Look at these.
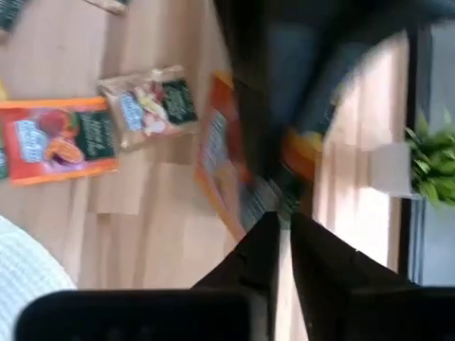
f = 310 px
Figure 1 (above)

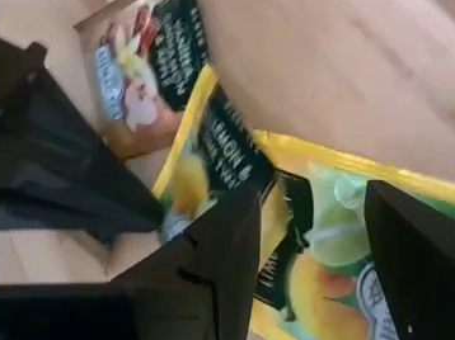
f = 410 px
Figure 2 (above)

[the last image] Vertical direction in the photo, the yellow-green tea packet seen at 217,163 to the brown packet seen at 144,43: up.
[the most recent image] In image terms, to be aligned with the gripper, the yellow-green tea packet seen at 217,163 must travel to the right.
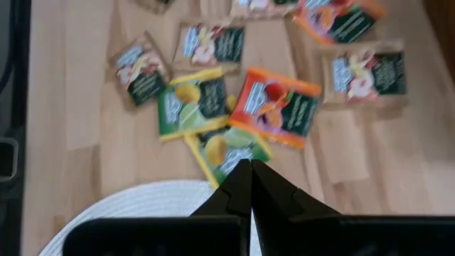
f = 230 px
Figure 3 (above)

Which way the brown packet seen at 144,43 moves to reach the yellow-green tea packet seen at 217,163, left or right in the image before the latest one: right.
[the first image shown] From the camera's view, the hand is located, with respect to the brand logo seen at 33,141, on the right.
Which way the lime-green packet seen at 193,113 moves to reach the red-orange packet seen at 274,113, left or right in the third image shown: right.
